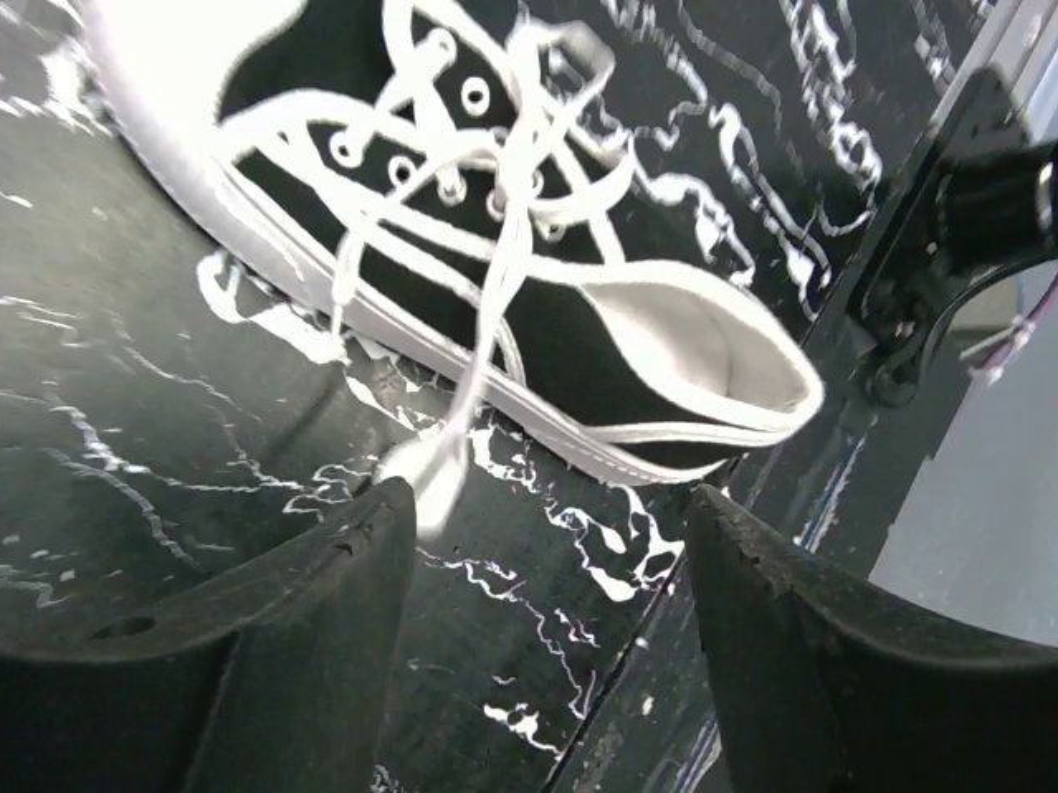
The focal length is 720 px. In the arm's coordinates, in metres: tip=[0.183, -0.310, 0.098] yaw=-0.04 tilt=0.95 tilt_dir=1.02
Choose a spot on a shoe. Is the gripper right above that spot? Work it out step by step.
Shoe: at (326, 75)
Where the gripper would land: (400, 443)
Gap right in the image ≈ -0.030 m
Gap up in the image ≈ 0.092 m
Image right, in the arm's axes = (cos(yaw), sin(yaw)) = (cos(-0.04), sin(-0.04)) = (0.999, -0.040)
Image up, in the arm's axes = (-sin(yaw), cos(yaw)) = (0.040, 0.999)
Move = gap right * image right + gap up * image up = -0.030 * (0.999, -0.040) + 0.092 * (0.040, 0.999) = (-0.026, 0.093) m
New position = tip + move = (0.183, -0.310) + (-0.026, 0.093) = (0.157, -0.217) m
Length of the move = sqrt((-0.026)^2 + 0.093^2) = 0.097 m
Lined up (within 0.02 m)? 0.097 >= 0.02, so no
